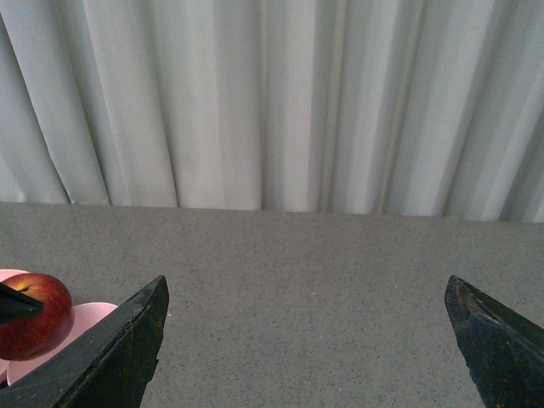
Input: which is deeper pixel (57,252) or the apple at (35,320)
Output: pixel (57,252)
